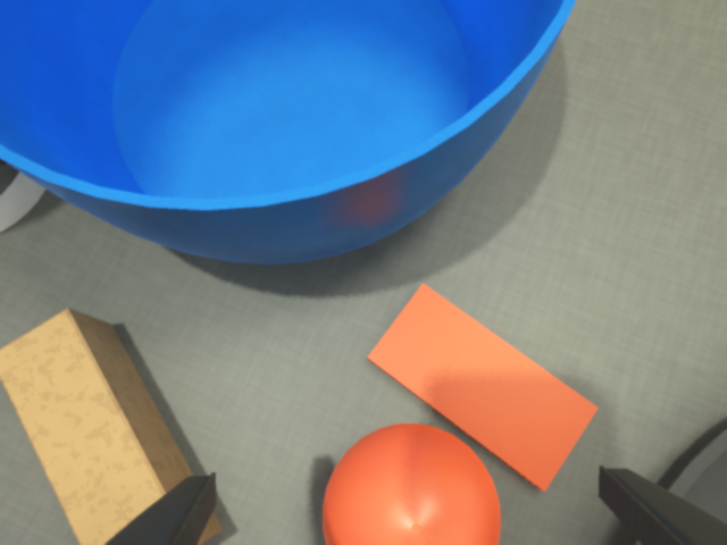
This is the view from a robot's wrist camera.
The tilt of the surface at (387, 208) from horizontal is 87 degrees.
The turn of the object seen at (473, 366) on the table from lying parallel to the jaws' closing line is 38 degrees.
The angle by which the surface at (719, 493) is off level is 20 degrees.
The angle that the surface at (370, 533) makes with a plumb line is 66 degrees.
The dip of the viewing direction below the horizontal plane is 75 degrees.
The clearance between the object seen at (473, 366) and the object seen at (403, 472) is 10 mm.
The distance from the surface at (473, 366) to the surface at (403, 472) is 53 mm.
